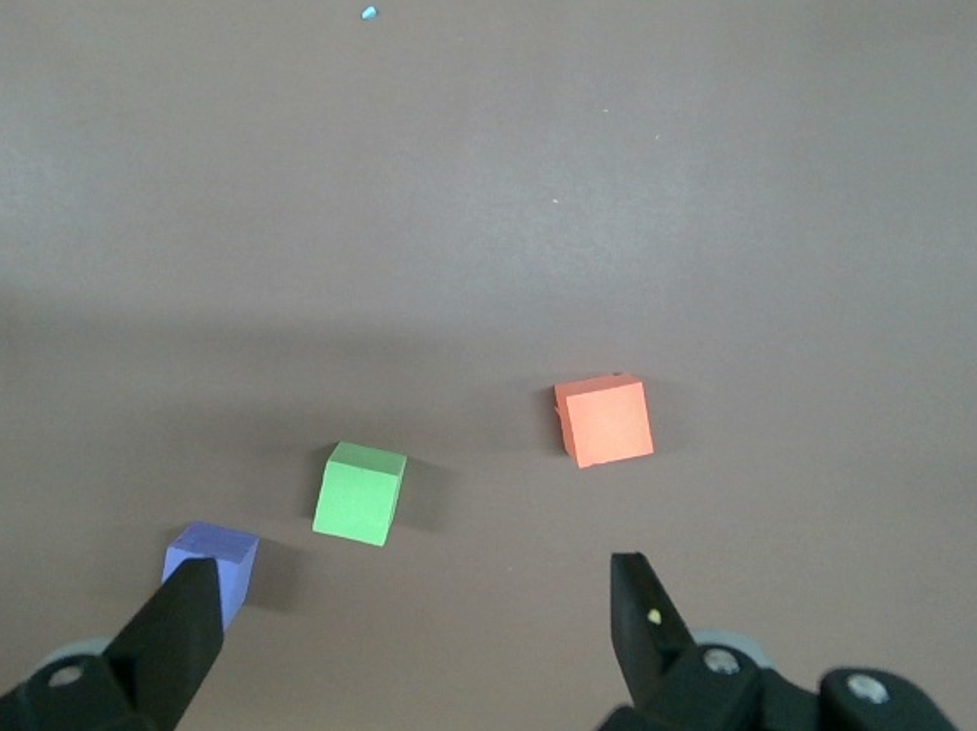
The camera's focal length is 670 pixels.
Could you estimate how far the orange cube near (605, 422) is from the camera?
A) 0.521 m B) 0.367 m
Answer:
A) 0.521 m
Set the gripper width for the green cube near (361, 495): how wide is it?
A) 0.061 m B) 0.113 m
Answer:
A) 0.061 m
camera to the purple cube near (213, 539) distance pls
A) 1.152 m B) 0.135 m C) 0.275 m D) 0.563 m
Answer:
D) 0.563 m
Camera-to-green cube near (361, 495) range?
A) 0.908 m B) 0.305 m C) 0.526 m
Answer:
C) 0.526 m
